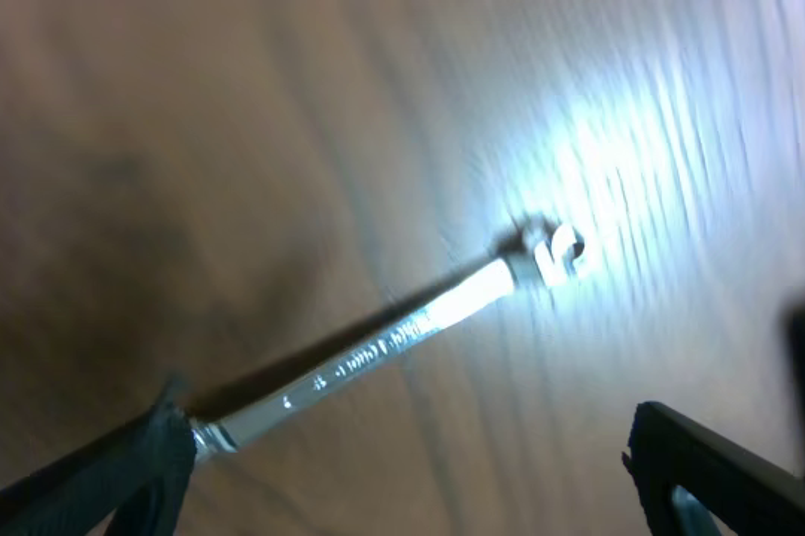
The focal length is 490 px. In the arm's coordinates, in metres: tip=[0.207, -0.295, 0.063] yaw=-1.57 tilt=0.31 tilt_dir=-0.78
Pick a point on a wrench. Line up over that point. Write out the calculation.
Wrench: pixel (398, 331)
Spot straight below the gripper: (359, 322)
Error right in the image ≈ 0.012 m
Error up in the image ≈ -0.001 m
Image right, in the arm's axes = (cos(yaw), sin(yaw)) = (cos(-1.57), sin(-1.57)) = (0.001, -1.000)
Image up, in the arm's axes = (-sin(yaw), cos(yaw)) = (1.000, 0.001)
Move = error right · image right + error up · image up = 0.012 · (0.001, -1.000) + (-0.001) · (1.000, 0.001) = (-0.001, -0.012) m
New position = tip + move = (0.207, -0.295) + (-0.001, -0.012) = (0.206, -0.307) m
Distance to move = √((-0.001)² + (-0.012)²) = 0.012 m
Lined up to begin with (within 0.02 m)? 0.012 < 0.02, so yes
